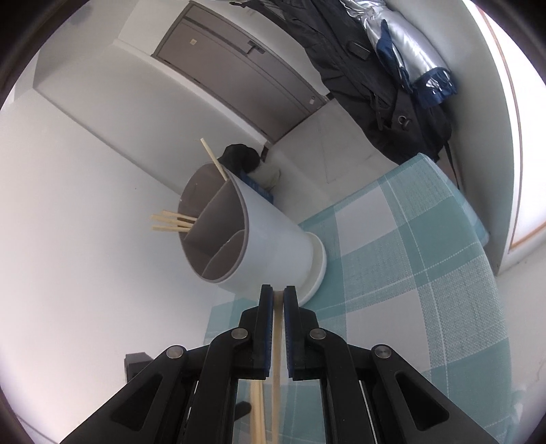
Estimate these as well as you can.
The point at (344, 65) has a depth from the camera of 8.9 inches.
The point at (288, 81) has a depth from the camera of 70.7 inches.
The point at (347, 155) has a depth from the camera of 44.1 inches.
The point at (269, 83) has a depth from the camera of 72.4 inches.
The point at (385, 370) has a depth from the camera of 2.0 inches.
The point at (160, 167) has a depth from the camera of 48.4 inches.
